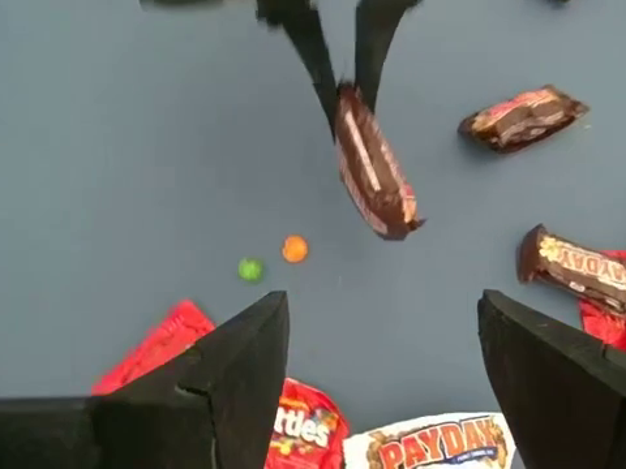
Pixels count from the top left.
the spot at pixel x=25, y=76 distance from lens (inches): 11.9
the spot at pixel x=616, y=375 camera range (inches): 2.4
the spot at pixel x=489, y=155 camera distance (inches): 12.2
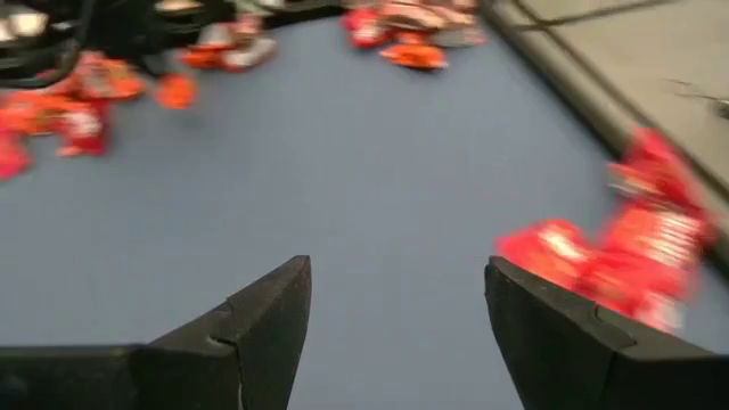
the spot at pixel x=458, y=196 distance from lens (inches): 14.1
the spot at pixel x=179, y=222 camera range (inches): 13.9
the spot at pixel x=563, y=329 camera distance (inches): 2.8
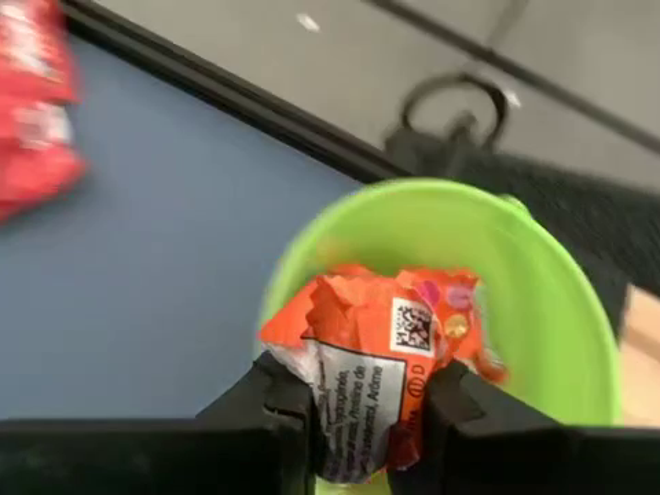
the spot at pixel x=274, y=22 distance from lens (inches): 55.3
the spot at pixel x=403, y=418 camera range (inches): 2.8
the spot at pixel x=360, y=435 camera distance (inches): 2.9
